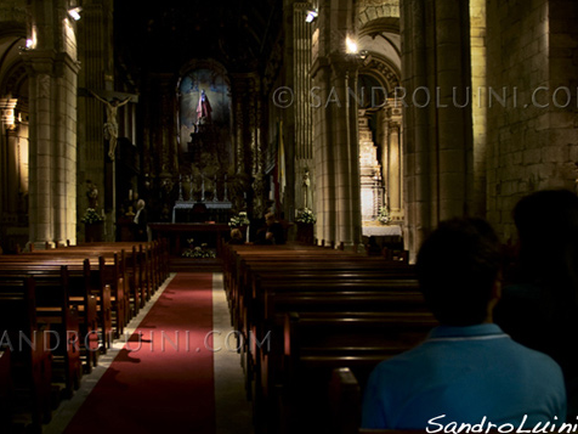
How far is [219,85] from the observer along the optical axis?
29.8 metres

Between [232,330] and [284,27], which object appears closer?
[232,330]

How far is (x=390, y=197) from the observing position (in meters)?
20.7

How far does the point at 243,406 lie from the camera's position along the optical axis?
453 centimetres

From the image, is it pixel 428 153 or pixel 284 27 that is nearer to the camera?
pixel 428 153

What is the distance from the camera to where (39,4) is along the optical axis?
11662 millimetres

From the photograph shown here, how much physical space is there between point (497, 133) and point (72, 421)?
9.97 metres

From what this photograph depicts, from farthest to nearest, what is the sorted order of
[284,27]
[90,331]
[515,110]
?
1. [284,27]
2. [515,110]
3. [90,331]

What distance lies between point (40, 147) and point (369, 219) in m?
12.5

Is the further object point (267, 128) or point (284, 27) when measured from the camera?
point (267, 128)

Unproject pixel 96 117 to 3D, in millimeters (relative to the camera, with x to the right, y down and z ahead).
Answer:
(-6100, -3156, 18218)

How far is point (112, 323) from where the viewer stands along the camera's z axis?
770cm

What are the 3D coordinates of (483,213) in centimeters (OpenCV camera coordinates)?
(456, -9, 1375)

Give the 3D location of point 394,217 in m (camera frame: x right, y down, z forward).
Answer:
(3.65, 0.00, 20.32)

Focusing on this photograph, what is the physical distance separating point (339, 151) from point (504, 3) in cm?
440

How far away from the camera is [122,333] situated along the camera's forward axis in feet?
23.4

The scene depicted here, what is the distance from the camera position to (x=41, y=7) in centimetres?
1166

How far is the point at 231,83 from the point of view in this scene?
29.2 metres

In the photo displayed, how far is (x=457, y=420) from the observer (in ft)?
4.65

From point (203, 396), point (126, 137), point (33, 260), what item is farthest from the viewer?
point (126, 137)

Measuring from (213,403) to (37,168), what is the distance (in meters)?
8.90

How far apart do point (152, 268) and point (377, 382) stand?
10123 mm

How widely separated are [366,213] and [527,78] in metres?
11.2
